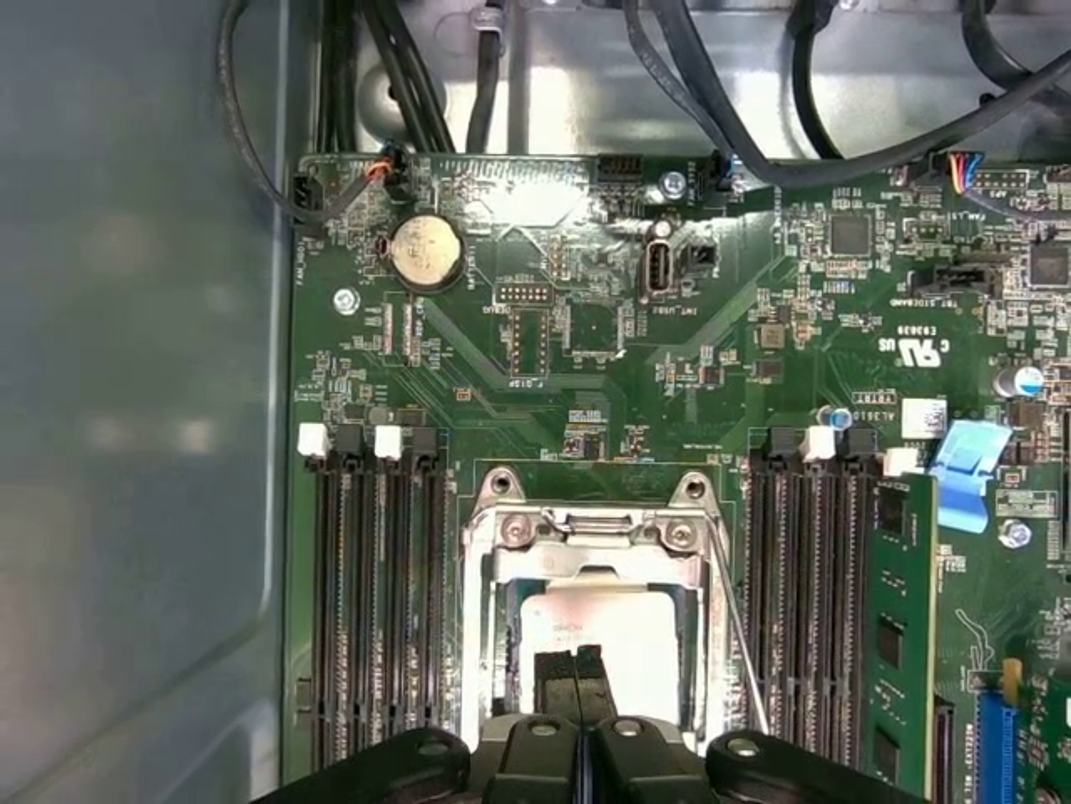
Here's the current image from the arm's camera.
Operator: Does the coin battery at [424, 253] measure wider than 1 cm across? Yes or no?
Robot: yes
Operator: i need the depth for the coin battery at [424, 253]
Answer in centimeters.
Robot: 18.8
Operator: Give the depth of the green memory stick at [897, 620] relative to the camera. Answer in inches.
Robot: 6.7
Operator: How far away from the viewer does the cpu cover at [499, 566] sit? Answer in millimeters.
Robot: 186
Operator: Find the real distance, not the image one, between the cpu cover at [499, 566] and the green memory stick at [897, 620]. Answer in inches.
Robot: 4.2
